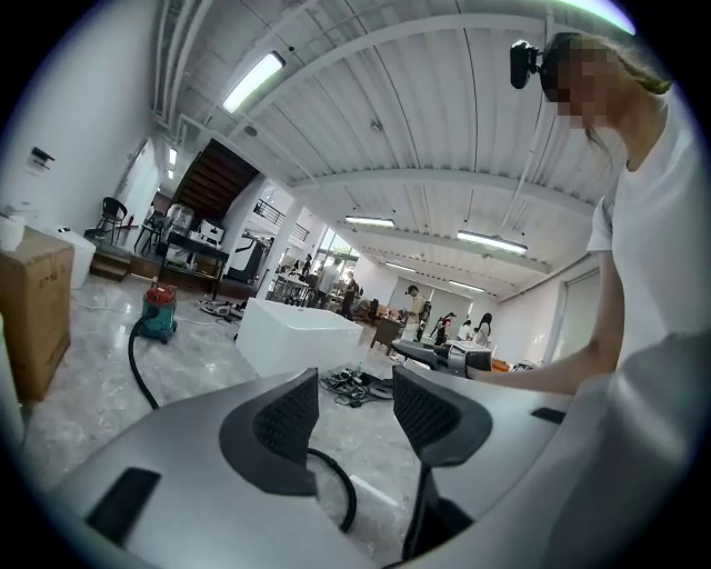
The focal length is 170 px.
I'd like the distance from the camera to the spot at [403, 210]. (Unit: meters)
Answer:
~3.10 m
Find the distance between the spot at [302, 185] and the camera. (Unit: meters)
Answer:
~3.15 m
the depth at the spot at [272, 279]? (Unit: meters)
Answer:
~3.89 m
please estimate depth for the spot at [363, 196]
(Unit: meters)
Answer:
~3.12 m
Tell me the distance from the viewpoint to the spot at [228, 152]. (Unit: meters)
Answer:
~2.39 m
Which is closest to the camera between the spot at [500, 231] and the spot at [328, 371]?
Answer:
the spot at [328, 371]
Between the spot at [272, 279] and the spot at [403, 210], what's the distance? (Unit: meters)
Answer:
~3.36 m
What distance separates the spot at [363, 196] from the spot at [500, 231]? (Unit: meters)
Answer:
~2.60 m
